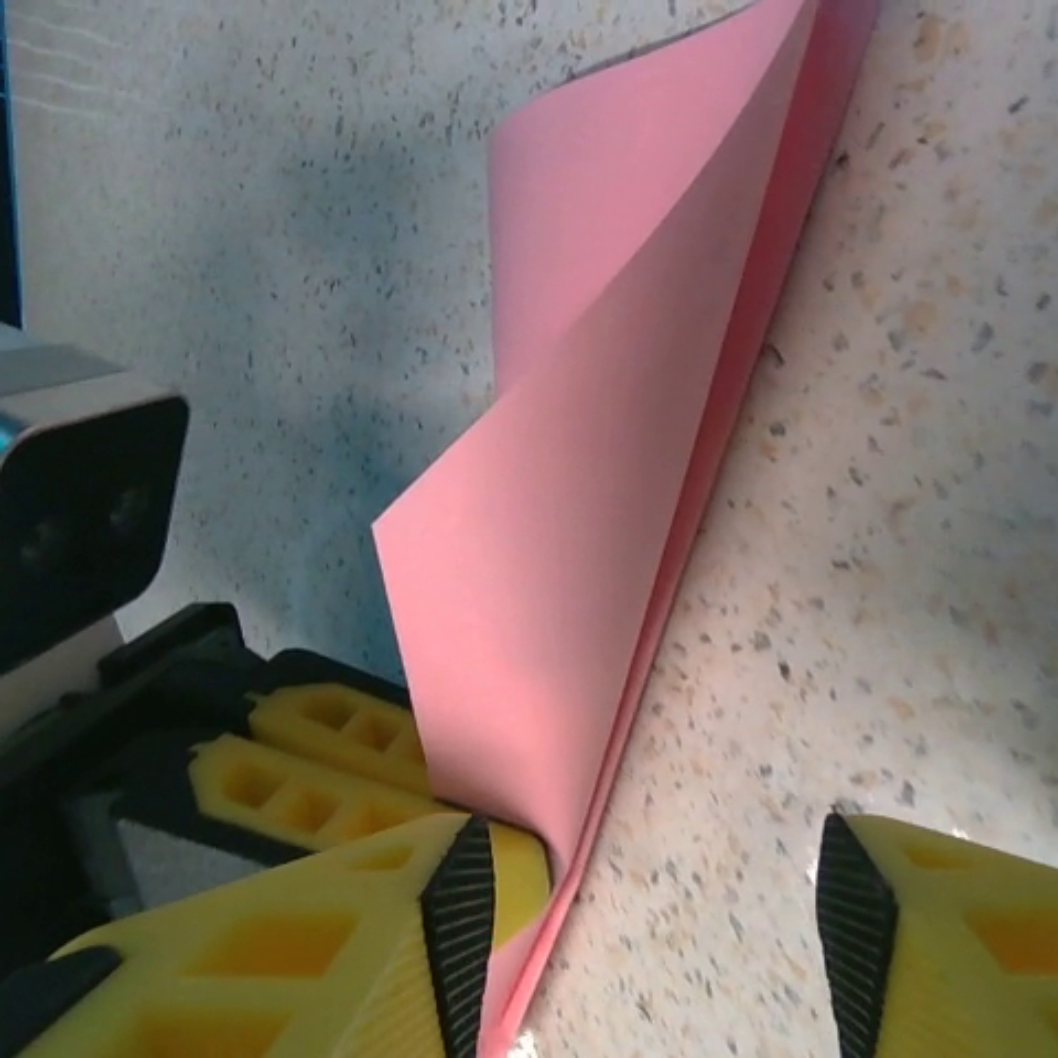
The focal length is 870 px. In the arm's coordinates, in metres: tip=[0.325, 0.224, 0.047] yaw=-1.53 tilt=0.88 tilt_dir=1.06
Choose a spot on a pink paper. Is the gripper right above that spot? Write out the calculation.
Pink paper: at (655, 181)
Spot straight below the gripper: (854, 775)
Error right in the image ≈ -0.033 m
Error up in the image ≈ 0.089 m
Image right, in the arm's axes = (cos(yaw), sin(yaw)) = (cos(-1.53), sin(-1.53)) = (0.041, -0.999)
Image up, in the arm's axes = (-sin(yaw), cos(yaw)) = (0.999, 0.041)
Move = error right · image right + error up · image up = -0.033 · (0.041, -0.999) + 0.089 · (0.999, 0.041) = (0.088, 0.037) m
New position = tip + move = (0.325, 0.224) + (0.088, 0.037) = (0.413, 0.261) m
Length of the move = √(0.088² + 0.037²) = 0.095 m
Lined up (within 0.02 m)? 0.095 ≥ 0.02, so no
